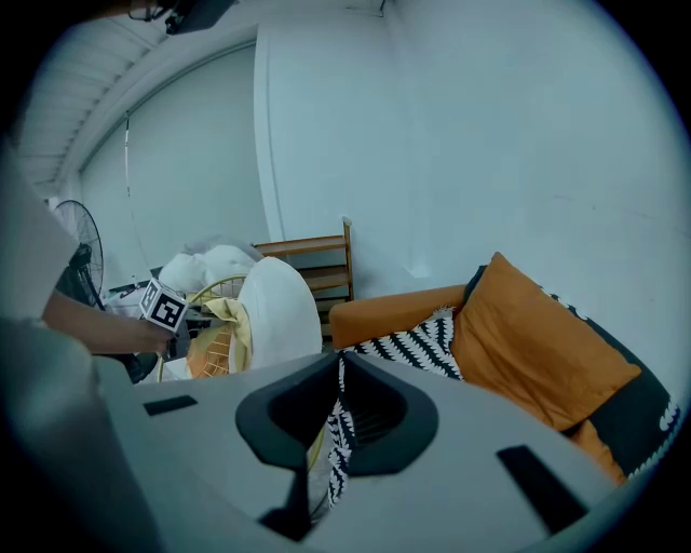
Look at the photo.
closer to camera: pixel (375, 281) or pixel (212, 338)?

The closer one is pixel (212, 338).

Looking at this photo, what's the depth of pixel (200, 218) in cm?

It's roughly 111.6 cm from the lens.

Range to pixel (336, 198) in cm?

107.0 cm.

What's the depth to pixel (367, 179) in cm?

102.8 cm or so.

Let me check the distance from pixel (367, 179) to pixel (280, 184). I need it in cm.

Straight line: 60.4 cm.

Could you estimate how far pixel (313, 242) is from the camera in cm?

Depth: 98.4 cm.

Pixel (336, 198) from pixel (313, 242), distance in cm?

Around 36.7 cm.

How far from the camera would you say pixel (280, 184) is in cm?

Around 100.1 cm.

